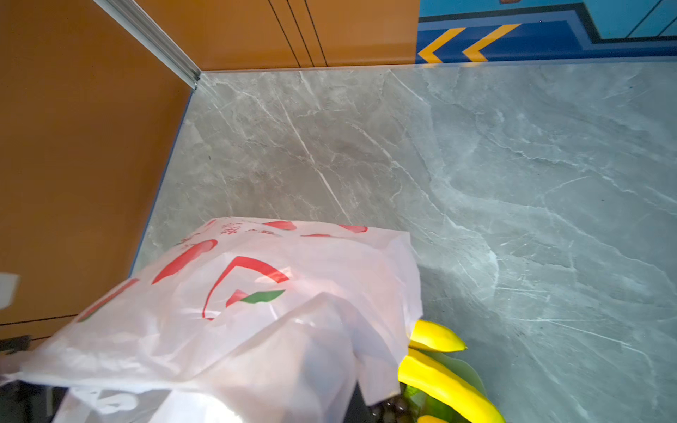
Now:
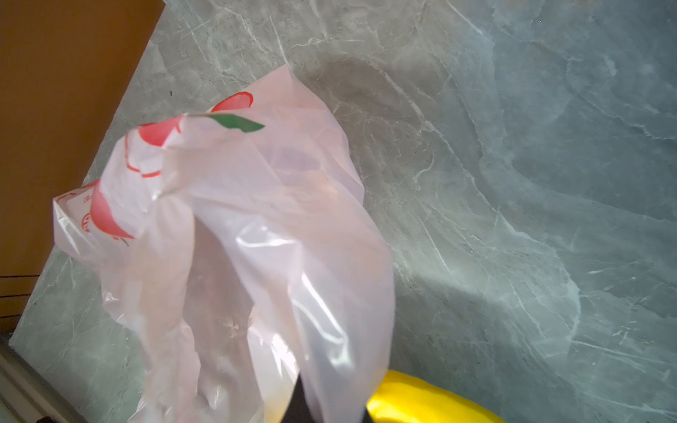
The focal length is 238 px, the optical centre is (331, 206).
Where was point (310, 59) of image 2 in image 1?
[310, 125]
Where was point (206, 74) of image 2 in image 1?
[235, 142]
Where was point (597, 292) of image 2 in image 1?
[506, 255]
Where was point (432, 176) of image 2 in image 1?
[402, 197]
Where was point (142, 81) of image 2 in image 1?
[184, 151]
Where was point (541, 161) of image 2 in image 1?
[467, 179]
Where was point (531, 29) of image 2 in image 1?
[452, 95]
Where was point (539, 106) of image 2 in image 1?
[462, 145]
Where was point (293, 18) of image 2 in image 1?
[294, 97]
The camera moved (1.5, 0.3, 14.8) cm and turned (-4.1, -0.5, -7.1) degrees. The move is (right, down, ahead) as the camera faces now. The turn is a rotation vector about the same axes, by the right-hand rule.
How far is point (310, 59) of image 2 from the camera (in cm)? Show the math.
In image 1: (310, 125)
Lens distortion: small, but non-square pixels can throw off triangulation
Estimated depth: about 36.9 cm
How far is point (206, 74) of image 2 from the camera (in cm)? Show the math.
In image 1: (235, 142)
Lens distortion: small, but non-square pixels can throw off triangulation
Estimated depth: about 42.0 cm
